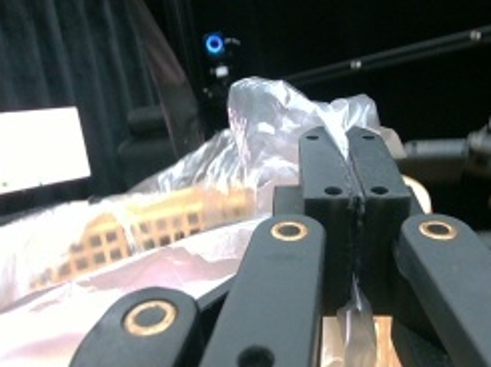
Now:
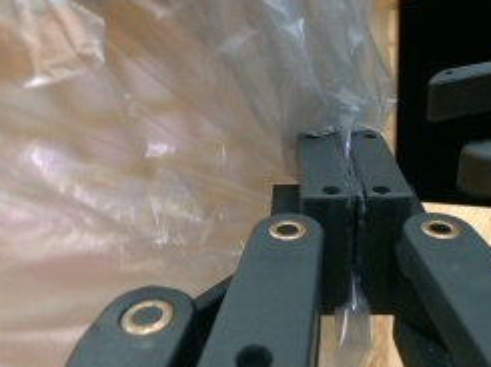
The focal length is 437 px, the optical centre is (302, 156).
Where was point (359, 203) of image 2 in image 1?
on the gripper
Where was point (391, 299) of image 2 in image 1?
on the gripper
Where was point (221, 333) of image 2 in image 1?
on the gripper
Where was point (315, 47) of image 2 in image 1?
hidden
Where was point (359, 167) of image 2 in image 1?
on the gripper
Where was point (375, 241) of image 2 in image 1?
on the gripper
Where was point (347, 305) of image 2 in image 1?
on the gripper
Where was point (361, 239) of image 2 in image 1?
on the gripper
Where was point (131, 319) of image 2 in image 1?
on the gripper
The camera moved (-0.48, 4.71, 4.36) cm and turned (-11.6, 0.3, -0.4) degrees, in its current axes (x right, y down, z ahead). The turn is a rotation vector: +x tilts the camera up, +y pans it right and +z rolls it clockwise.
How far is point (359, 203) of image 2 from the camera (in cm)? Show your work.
In image 1: it moves with the camera, so can't triangulate
Depth by eye ≈ 8.7 cm
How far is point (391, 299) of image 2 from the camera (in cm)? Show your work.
In image 1: it moves with the camera, so can't triangulate
Depth by eye ≈ 8.7 cm
